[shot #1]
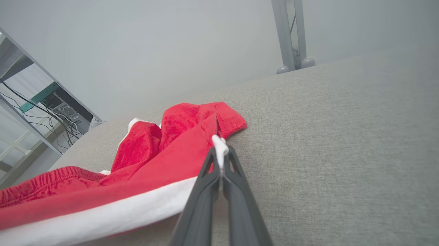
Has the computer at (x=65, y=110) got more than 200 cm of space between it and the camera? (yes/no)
No
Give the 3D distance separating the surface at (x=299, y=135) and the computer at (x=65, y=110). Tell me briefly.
Roughly 167.4 cm in a straight line.
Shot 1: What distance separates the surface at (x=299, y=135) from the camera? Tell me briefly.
Approximately 17.6 cm.
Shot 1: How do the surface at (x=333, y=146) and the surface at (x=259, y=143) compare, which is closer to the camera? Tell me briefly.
Pretty sure it's the surface at (x=333, y=146).
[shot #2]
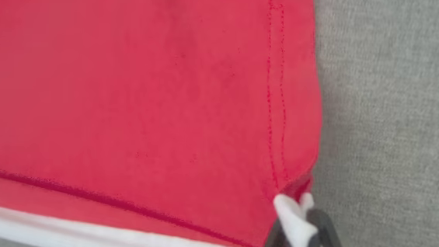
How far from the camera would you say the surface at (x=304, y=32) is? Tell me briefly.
Somewhere near 16.5 cm.
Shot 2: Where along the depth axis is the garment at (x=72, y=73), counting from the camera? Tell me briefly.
Roughly 21.3 cm from the viewpoint.
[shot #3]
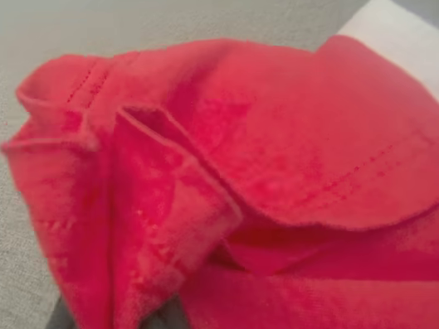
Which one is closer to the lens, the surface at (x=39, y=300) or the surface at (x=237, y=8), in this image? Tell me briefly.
The surface at (x=39, y=300), it seems.
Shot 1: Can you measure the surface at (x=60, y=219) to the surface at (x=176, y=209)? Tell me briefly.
Estimated: 9.1 cm.
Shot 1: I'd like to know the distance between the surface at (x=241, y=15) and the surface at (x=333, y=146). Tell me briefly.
It comes to 47.8 cm.
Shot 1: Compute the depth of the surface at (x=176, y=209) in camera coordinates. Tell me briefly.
The camera is 12.7 cm from the surface at (x=176, y=209).
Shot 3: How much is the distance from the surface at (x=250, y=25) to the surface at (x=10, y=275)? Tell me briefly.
About 20.8 cm apart.
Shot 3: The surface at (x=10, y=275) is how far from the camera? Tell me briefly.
Its depth is about 18.2 cm.
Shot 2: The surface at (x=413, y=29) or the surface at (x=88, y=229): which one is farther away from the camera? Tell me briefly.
The surface at (x=88, y=229), by depth.
